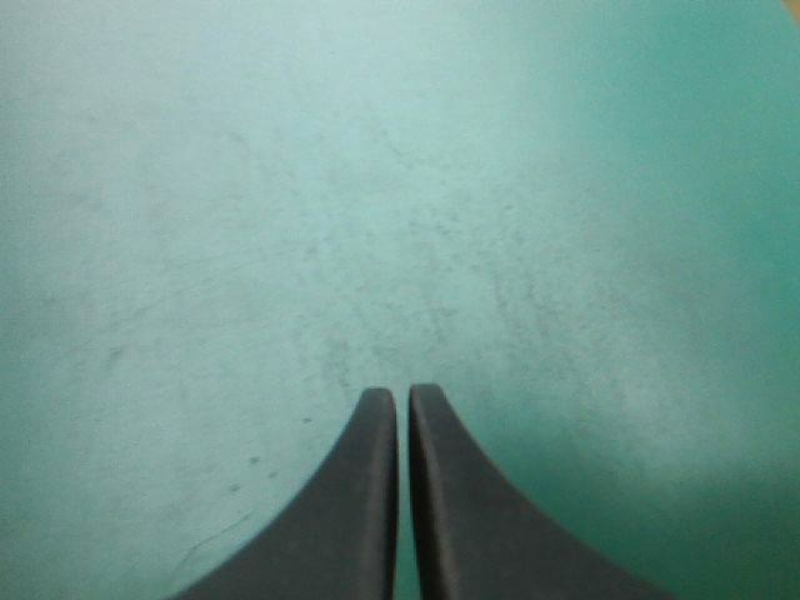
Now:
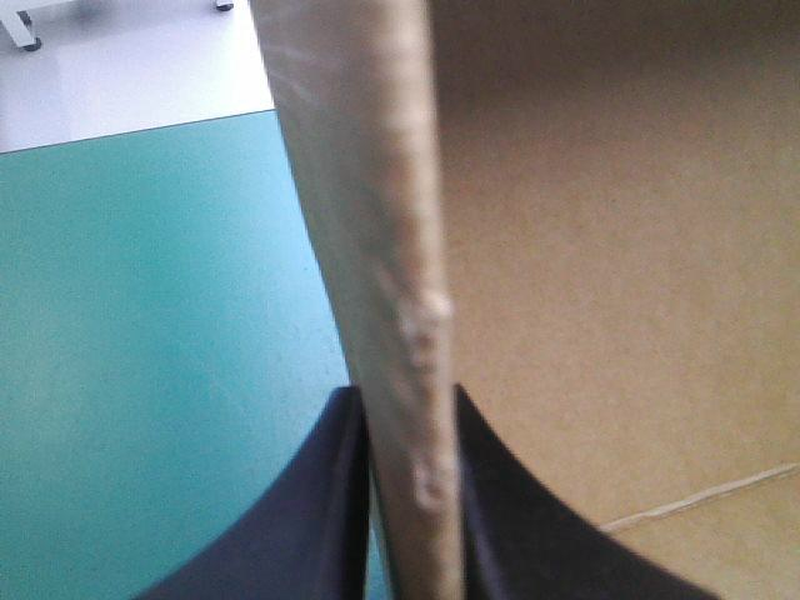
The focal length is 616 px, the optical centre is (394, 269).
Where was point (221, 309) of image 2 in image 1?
[283, 92]
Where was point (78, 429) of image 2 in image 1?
[130, 184]
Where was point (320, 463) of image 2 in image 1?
on the gripper
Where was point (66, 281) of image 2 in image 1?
[77, 15]
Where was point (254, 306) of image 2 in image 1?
[318, 99]
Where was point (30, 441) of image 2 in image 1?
[62, 188]
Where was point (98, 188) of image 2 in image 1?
out of view
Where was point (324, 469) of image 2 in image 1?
on the gripper
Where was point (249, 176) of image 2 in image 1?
out of view
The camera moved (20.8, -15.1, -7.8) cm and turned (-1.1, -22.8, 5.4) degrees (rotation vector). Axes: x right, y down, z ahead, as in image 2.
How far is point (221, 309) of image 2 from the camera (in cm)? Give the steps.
Same point in image 1: (283, 92)
Lens distortion: small
Without the rotation = (283, 92) rotated by (1.1, 22.8, -5.4) degrees = (514, 78)
Parallax in x = 514 - 221 = 293 px
Pixels from centre = 514 - 394 = 120 px
Depth = (focal length * move right - pixels from centre * move ahead) / parallax = (616 * 20.8 - 120 * (-7.8)) / 293 = (12812.8 - (-936)) / 293 = 13748.8 / 293 = 46.9 cm
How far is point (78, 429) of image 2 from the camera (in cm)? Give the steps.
Same point in image 1: (130, 184)
Lens distortion: small
Without the rotation = (130, 184) rotated by (1.1, 22.8, -5.4) degrees = (382, 192)
Parallax in x = 382 - 78 = 304 px
Pixels from centre = 382 - 394 = -12 px
Depth = (focal length * move right - pixels from centre * move ahead) / parallax = (616 * 20.8 - (-12) * (-7.8)) / 304 = (12812.8 - 93.6) / 304 = 12719.2 / 304 = 41.8 cm
